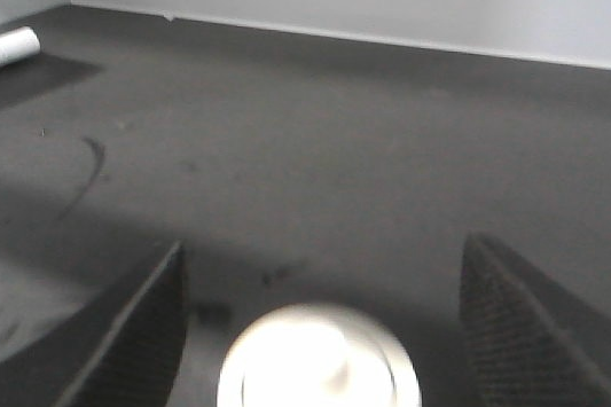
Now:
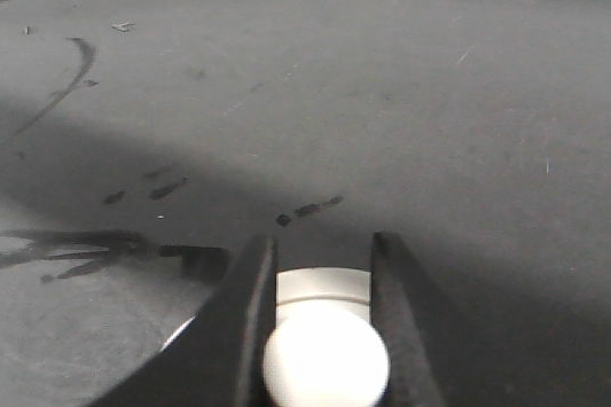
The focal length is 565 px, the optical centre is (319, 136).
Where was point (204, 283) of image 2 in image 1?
[214, 329]
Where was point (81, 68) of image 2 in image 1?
[96, 165]
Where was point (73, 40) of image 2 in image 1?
[84, 140]
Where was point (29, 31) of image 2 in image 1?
[45, 133]
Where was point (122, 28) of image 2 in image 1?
[122, 127]
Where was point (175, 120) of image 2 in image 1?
[178, 207]
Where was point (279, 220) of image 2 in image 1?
[264, 280]
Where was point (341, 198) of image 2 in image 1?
[307, 262]
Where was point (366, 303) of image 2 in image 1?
hidden
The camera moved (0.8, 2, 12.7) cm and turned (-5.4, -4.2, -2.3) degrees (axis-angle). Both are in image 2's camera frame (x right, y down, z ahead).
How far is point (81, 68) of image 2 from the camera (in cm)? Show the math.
Match in image 1: (96, 165)
Lens distortion: small
With the camera's turn undone = (96, 165) rotated by (5.4, 4.2, 2.3) degrees = (143, 104)
Shift in x = 143 − 81 = 62 px
Pixels from centre = 143 − 319 = -176 px
Depth = (focal length × move right − pixels from centre × move ahead) ÷ shift = (565 × 0.8 − (-176) × 12.7) ÷ 62 = (452 − (-2235.2)) ÷ 62 = 2687.2 ÷ 62 = 43.3 cm
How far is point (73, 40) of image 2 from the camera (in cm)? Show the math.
Match in image 1: (84, 140)
Lens distortion: small
With the camera's turn undone = (84, 140) rotated by (5.4, 4.2, 2.3) degrees = (131, 79)
Shift in x = 131 − 73 = 58 px
Pixels from centre = 131 − 319 = -188 px
Depth = (focal length × move right − pixels from centre × move ahead) ÷ shift = (565 × 0.8 − (-188) × 12.7) ÷ 58 = (452 − (-2387.6)) ÷ 58 = 2839.6 ÷ 58 = 49.0 cm
